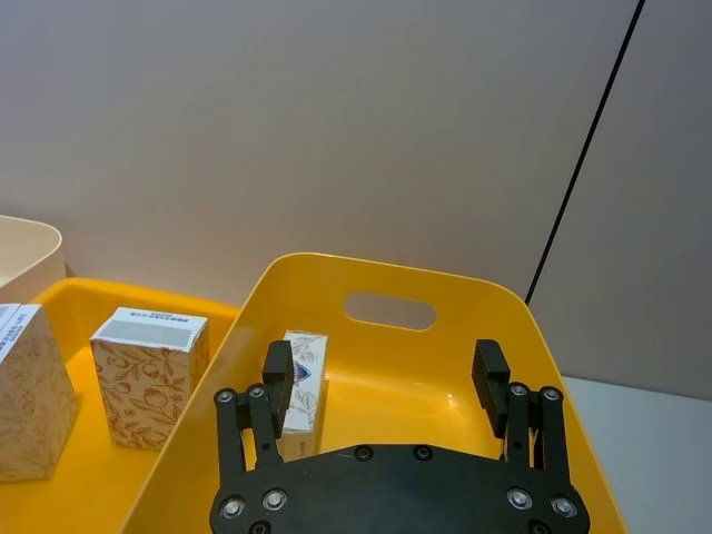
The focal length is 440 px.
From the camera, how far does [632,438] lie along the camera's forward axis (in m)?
0.387

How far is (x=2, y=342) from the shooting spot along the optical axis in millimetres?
249

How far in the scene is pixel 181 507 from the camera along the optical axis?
8.21 inches

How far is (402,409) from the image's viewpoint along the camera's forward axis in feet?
1.253

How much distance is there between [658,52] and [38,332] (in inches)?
17.97

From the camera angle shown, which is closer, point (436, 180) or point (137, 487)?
point (137, 487)

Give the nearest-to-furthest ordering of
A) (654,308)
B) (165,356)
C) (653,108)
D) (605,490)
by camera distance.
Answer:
(605,490) → (165,356) → (653,108) → (654,308)

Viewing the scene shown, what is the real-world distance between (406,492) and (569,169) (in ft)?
1.040

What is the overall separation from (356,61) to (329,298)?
18.9cm

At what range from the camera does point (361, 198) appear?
0.383 meters

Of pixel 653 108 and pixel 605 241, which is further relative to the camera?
pixel 605 241

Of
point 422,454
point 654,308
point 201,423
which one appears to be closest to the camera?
point 422,454

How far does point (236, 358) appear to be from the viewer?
0.276 meters

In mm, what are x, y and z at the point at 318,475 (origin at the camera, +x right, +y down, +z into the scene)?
(-10, 55, 115)

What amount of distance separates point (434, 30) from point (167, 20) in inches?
7.94

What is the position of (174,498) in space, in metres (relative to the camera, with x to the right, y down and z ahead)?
(-0.085, 0.107, 0.200)

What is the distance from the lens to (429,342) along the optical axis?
384 millimetres

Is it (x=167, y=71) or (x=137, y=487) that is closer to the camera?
(x=137, y=487)

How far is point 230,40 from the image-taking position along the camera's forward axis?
33.2cm

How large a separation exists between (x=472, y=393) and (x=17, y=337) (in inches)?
13.24

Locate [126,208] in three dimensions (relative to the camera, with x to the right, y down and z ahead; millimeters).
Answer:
(-222, -56, 416)

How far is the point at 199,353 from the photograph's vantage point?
28.6 cm

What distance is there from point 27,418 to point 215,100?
26.0 centimetres
